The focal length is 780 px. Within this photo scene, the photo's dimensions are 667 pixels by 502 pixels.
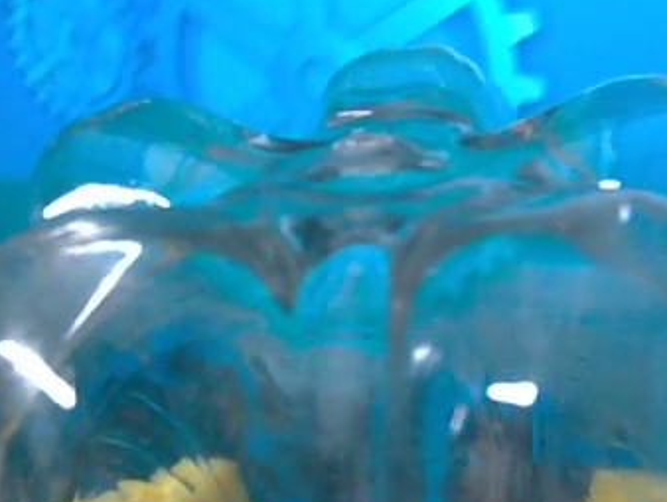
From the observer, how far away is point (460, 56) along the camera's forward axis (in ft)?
1.456

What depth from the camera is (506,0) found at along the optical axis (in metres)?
0.422

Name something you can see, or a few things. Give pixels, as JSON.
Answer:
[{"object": "clear held bottle", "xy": [368, 392]}]

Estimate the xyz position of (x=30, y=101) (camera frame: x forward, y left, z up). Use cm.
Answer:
(62.5, 23.6, 11.7)

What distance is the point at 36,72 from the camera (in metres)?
0.612

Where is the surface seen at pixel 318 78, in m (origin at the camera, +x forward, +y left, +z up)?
(0.495, 0.009, 0.111)

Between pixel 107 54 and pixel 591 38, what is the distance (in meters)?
0.347

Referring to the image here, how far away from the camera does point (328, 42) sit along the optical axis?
0.484m

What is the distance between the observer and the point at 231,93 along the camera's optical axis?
0.531m

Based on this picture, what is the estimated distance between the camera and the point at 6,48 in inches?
24.39

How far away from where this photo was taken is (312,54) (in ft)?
1.616

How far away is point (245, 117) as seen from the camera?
0.531m
